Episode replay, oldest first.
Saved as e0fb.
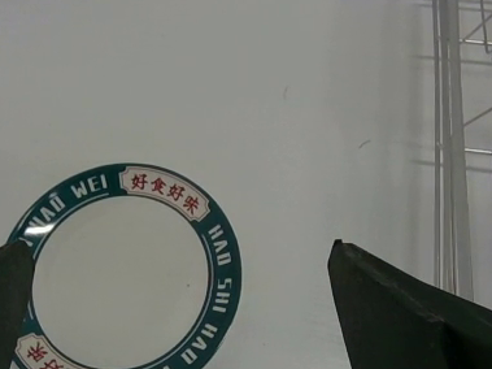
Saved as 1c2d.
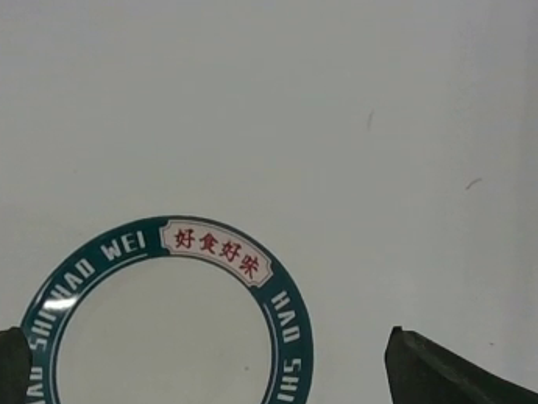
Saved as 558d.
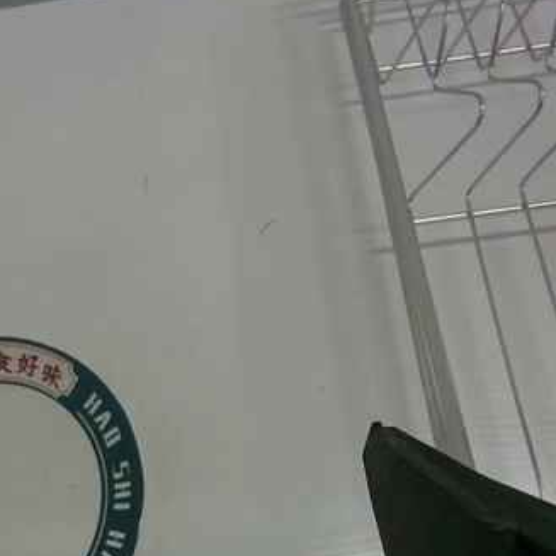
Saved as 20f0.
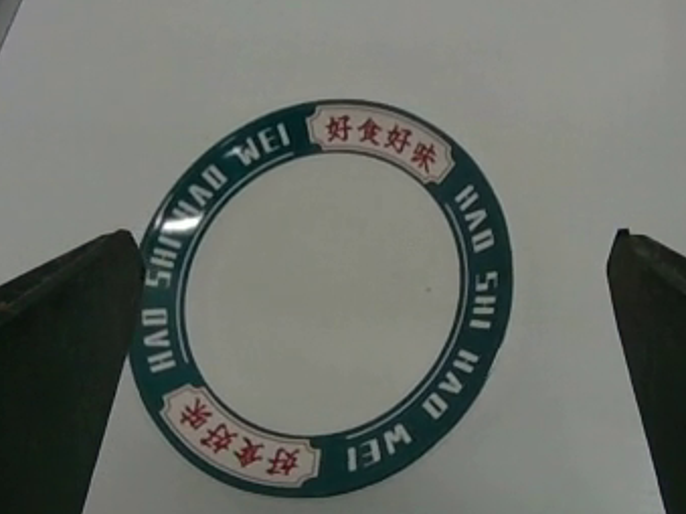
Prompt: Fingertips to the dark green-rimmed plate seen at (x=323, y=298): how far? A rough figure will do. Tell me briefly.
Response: The dark green-rimmed plate seen at (x=323, y=298) lies roughly 214 millimetres from the fingertips.

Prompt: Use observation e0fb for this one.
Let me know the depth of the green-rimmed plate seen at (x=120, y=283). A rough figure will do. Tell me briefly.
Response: The estimated depth of the green-rimmed plate seen at (x=120, y=283) from the camera is 372 millimetres.

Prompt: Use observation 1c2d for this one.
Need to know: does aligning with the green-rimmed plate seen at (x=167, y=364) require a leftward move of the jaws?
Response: Yes

